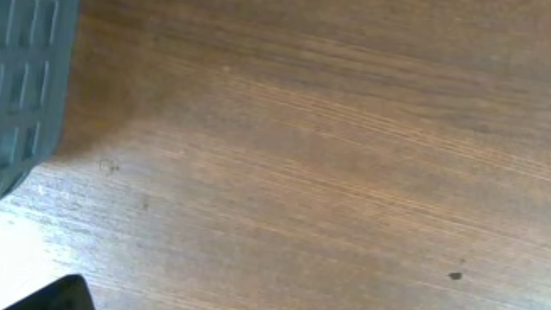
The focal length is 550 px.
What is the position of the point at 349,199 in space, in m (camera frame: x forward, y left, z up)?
(0.369, -0.051, -0.030)

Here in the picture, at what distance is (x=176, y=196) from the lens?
1.291 feet

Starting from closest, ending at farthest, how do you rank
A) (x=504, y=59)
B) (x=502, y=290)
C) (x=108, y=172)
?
(x=504, y=59) → (x=502, y=290) → (x=108, y=172)

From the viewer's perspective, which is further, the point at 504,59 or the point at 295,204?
the point at 295,204

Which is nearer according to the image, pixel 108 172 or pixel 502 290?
pixel 502 290

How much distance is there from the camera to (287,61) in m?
0.362

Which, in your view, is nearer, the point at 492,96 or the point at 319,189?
the point at 492,96

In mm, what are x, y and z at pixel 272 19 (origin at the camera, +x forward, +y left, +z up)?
(359, 1, 89)

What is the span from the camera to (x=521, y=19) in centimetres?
32.5

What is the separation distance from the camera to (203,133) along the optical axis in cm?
38.2

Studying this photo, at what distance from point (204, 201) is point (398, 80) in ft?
0.509

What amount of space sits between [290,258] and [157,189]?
10.3 cm

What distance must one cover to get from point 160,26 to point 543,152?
0.875 feet

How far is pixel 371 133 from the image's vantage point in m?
0.358

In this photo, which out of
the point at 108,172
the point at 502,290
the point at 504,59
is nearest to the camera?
the point at 504,59

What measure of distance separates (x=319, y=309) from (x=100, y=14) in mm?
249

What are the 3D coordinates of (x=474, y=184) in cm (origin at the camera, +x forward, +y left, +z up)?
(34.9, -13.1, -2.0)

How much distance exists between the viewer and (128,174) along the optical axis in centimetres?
39.8

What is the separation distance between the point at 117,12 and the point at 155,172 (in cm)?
11.0

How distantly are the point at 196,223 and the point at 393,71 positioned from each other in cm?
17.0

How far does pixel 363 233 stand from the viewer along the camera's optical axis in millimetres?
371

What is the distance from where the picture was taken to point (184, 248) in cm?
39.9

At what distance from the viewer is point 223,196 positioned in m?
0.387
